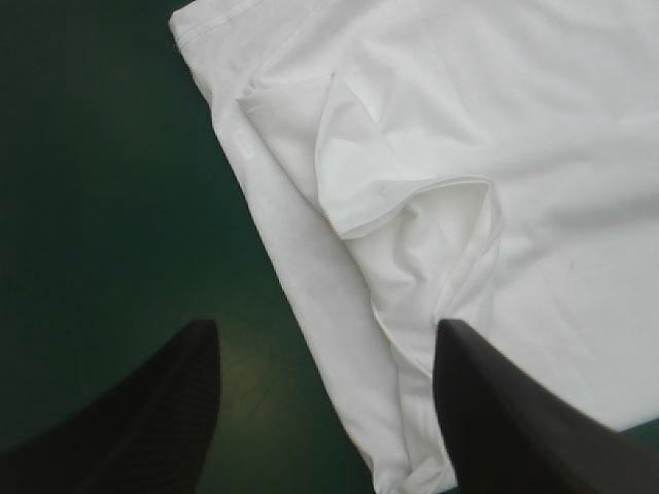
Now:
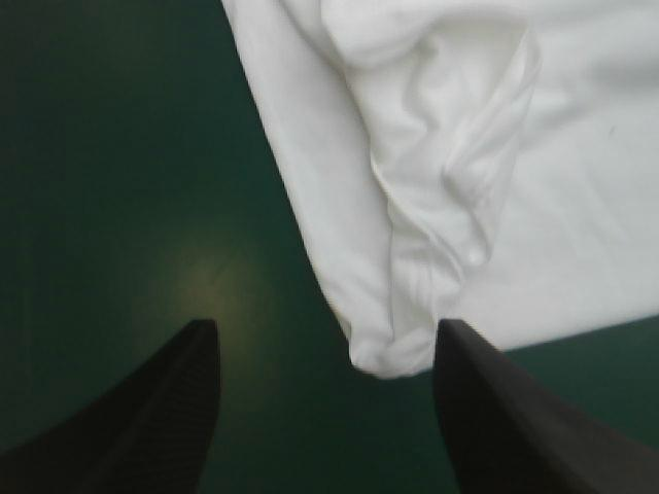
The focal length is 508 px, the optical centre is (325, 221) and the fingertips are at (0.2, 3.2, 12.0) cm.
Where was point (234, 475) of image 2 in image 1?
out of view
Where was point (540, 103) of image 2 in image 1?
[507, 248]
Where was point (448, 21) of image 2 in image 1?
[424, 191]
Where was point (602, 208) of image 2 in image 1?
[573, 335]
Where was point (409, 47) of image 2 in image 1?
[393, 216]
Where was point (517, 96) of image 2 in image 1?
[487, 248]
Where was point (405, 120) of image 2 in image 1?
[396, 274]
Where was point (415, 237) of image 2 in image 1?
[417, 376]
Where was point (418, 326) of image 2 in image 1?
[429, 456]
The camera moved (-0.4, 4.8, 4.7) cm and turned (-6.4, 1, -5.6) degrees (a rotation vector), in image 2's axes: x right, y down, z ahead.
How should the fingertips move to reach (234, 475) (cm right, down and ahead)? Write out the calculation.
In image 1: out of view, so can't triangulate
Depth ~ 26.9 cm
Right of the camera ~ -4.8 cm
Down from the camera ~ 13.3 cm
Offset = (right, down, depth) - fingertips = (-4.8, 13.3, 26.9) - (0.2, 3.2, 12.0) = (-5.0, 10.1, 14.9) cm
If I closed now, would that point be between the fingertips? no
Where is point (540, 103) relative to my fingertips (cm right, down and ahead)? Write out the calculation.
In image 1: (507, 248)
Lens distortion: small
With the camera's turn undone = (507, 248) rotated by (6.4, -1, 5.6) degrees = (496, 208)
Parallax in y = 208 - 103 = 105 px
Pixels from centre = 208 - 221 = -13 px
Depth = (focal length * move down - pixels from centre * move ahead) / parallax = (508 * 4.8 - (-13) * 4.7) / 105 = (2438.4 - (-61.1)) / 105 = 2499.5 / 105 = 23.8 cm
Right of the camera = (x - centre x) * depth / focal length = (540 - 325) * 23.8 / 508 = 10.1 cm
Down from the camera = (y - centre y) * depth / focal length = (103 - 221) * 23.8 / 508 = -5.5 cm
Offset = (right, down, depth) - fingertips = (10.1, -5.5, 23.8) - (0.2, 3.2, 12.0) = (9.9, -8.7, 11.8) cm
If I closed now, would that point be between the fingertips? no
